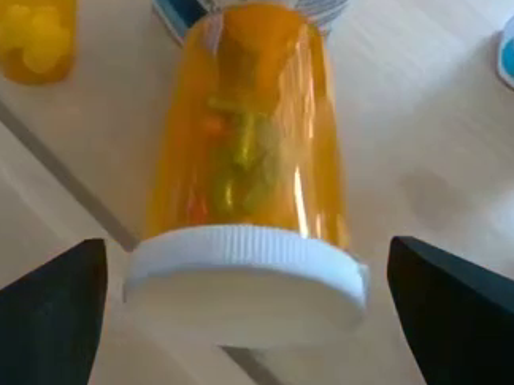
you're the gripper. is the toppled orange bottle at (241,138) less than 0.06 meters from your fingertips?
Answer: Yes
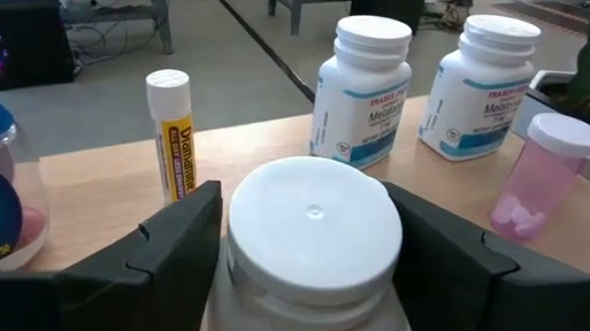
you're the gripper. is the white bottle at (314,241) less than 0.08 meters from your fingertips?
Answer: Yes
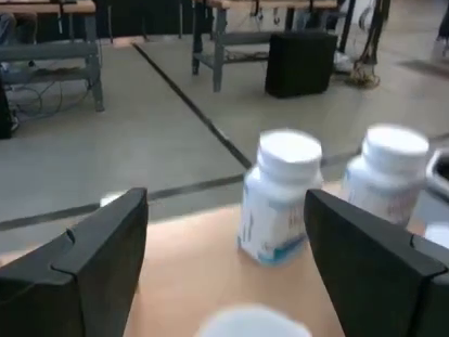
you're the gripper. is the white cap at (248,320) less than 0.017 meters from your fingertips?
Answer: No
